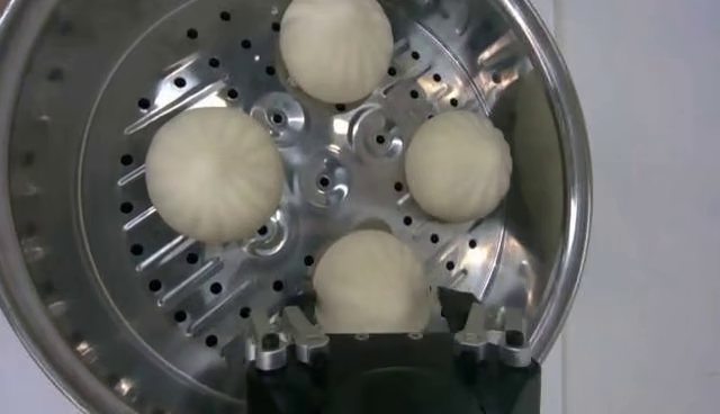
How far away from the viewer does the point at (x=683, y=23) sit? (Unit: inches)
18 inches
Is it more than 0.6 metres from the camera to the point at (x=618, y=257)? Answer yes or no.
No
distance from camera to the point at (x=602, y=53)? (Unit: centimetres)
43 centimetres
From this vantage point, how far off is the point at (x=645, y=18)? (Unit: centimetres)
45 centimetres
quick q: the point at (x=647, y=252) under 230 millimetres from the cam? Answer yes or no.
No
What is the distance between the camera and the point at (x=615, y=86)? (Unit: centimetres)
43 centimetres
